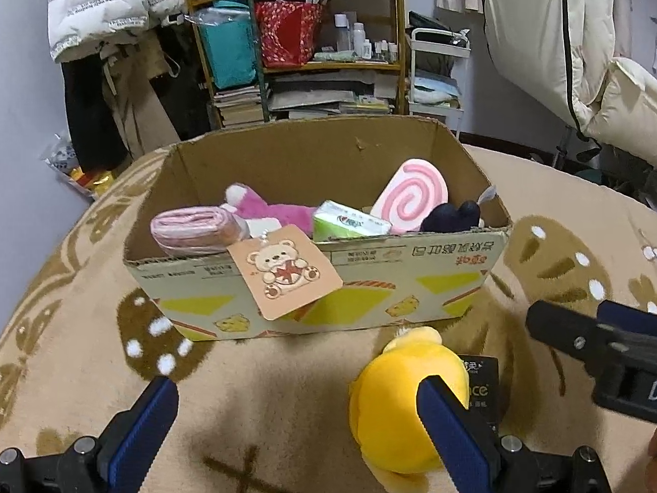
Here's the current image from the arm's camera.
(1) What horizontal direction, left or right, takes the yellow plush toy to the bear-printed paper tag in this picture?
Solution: left
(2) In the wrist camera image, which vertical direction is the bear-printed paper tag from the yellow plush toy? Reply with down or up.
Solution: up
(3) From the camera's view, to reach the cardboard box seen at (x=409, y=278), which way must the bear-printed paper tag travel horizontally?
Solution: right
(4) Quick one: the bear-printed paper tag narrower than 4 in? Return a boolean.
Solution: true
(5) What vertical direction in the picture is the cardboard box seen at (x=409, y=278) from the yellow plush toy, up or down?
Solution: up
